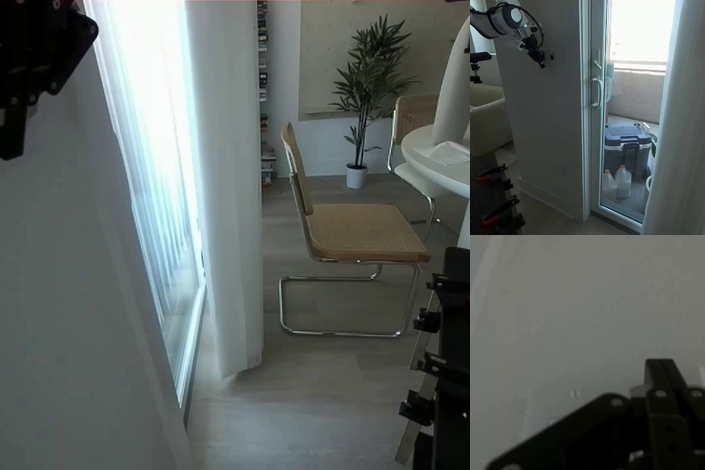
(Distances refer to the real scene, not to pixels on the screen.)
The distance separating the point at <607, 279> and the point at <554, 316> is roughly 5.8 cm.
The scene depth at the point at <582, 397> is 19.7 cm.
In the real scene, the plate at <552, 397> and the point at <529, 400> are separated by 1.7 cm, point to point.
